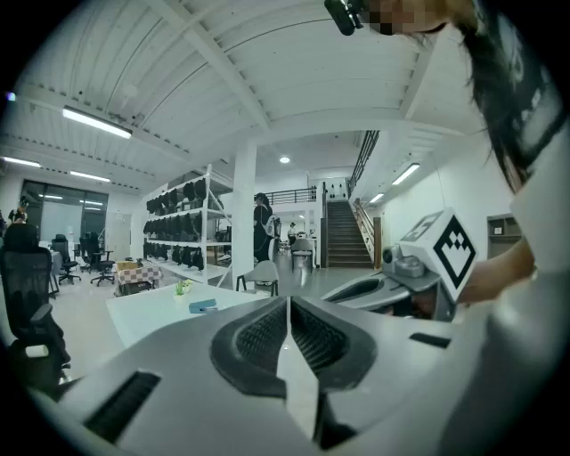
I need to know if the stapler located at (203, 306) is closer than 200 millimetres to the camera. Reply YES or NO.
NO.
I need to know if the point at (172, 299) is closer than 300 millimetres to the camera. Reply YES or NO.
NO.
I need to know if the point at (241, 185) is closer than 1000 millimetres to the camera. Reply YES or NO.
NO.
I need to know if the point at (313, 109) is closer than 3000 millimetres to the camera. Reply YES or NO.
YES.
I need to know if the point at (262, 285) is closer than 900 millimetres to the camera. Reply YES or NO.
NO.
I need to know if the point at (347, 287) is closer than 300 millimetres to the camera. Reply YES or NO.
YES.
